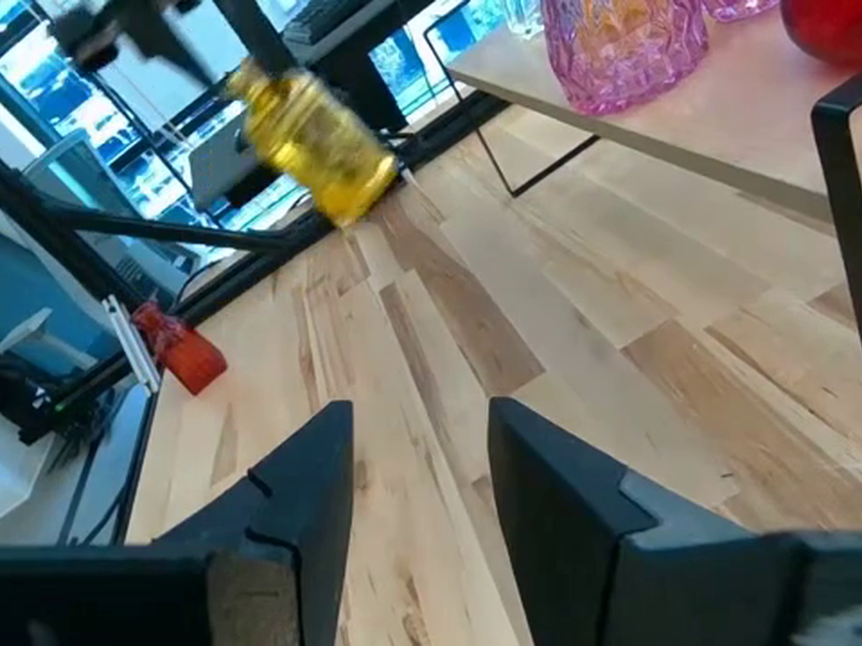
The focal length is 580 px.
1. To swap the places of the pink vase @ (625, 43) and the red vase @ (848, 33), which way in the image must the red vase @ (848, 33) move, right or left?
left
2. A bar sliding in from the left side of the image would reach which one last, the red vase @ (848, 33) or the pink vase @ (625, 43)?
the red vase
